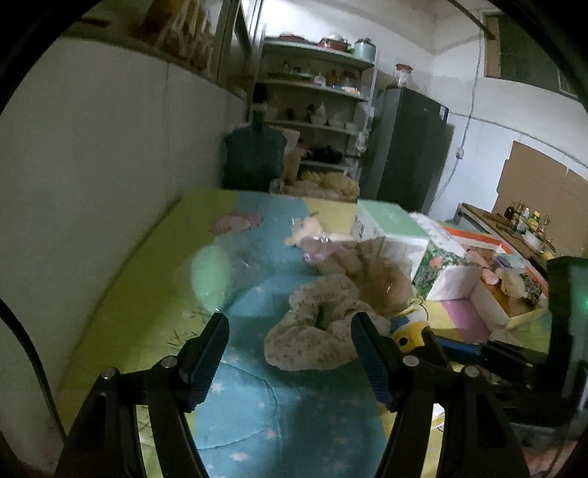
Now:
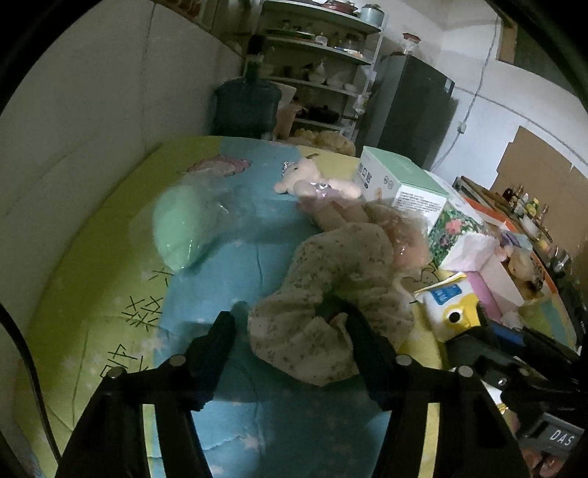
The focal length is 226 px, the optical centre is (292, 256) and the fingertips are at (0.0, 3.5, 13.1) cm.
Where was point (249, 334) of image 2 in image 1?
[264, 353]
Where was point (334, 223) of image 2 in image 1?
[333, 270]
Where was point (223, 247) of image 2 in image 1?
[247, 292]
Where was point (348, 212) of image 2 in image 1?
[345, 261]
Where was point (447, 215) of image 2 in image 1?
[430, 254]
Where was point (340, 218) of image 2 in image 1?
[338, 267]
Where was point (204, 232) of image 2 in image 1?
[232, 281]
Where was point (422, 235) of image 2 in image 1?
[405, 275]
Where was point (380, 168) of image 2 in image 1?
[370, 221]
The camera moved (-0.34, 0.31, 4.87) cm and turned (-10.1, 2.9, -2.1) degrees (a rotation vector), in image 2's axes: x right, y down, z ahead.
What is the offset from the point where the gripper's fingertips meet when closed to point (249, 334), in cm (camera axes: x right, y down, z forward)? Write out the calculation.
Same point in image 1: (264, 353)
Lens distortion: too large to triangulate
Estimated depth ≈ 11.1 cm
Right of the camera ≈ -2.2 cm
Down from the camera ≈ 4.0 cm
Offset = (right, down, depth) - fingertips = (-2.2, 4.0, 11.1) - (0.0, 3.5, 13.1) = (-2.2, 0.5, -2.0) cm
Between the fingers? maybe
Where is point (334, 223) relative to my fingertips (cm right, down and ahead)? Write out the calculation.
Same point in image 1: (333, 270)
Lens distortion: small
Without the rotation = (333, 270) rotated by (10.1, -2.9, 2.1) degrees = (322, 231)
Parallax in x = 322 - 334 = -12 px
Pixels from centre = 322 - 292 = 30 px
Depth = (focal length · move right - pixels from centre · move ahead) / parallax = (226 · (-0.34) - 30 · 4.87) / (-12) = (-76.84 - 146.1) / (-12) = -222.94 / (-12) = 18.6 cm
Right of the camera = (x - centre x) · depth / focal length = (334 - 292) · 18.6 / 226 = 3.5 cm
Down from the camera = (y - centre y) · depth / focal length = (223 - 256) · 18.6 / 226 = -2.7 cm
Offset = (right, down, depth) - fingertips = (3.5, -2.7, 18.6) - (0.0, 3.5, 13.1) = (3.5, -6.2, 5.5) cm
Between the fingers? no
